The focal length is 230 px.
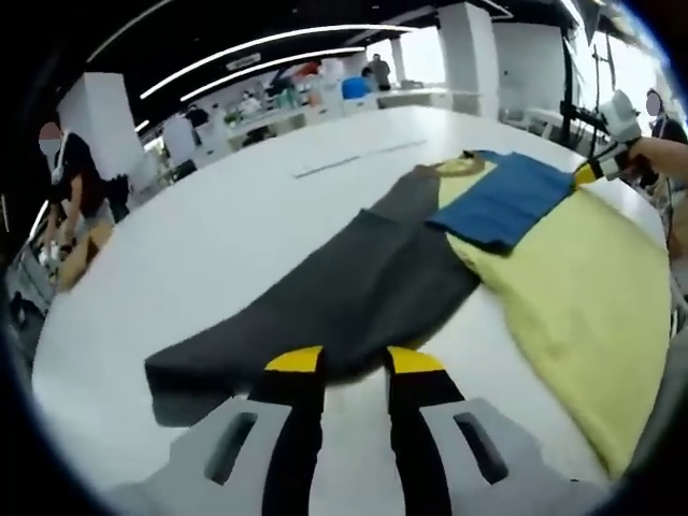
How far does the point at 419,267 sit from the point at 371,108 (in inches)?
98.09

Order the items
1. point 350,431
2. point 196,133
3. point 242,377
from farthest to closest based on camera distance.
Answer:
point 196,133 > point 242,377 > point 350,431

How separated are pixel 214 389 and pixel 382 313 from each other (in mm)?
137

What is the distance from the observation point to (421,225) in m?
0.225

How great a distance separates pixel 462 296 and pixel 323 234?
15.7cm

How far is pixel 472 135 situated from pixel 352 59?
19.975ft

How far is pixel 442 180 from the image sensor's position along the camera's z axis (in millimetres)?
297

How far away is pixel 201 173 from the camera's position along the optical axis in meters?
0.722

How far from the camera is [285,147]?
0.644 meters

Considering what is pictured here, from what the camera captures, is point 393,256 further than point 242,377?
Yes

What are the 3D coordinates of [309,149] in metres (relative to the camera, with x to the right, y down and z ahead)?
(-0.119, -0.277, 0.558)

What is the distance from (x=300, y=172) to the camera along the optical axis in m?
0.426

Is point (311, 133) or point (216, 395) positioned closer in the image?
point (216, 395)

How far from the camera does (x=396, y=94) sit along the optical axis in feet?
7.287

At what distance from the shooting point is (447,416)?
0.054m

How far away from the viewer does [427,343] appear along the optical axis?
135mm

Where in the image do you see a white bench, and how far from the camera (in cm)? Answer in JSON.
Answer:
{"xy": [215, 204], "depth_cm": 41.0}

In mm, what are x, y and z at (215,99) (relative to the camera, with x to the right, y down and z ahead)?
(-3357, -3744, 3824)
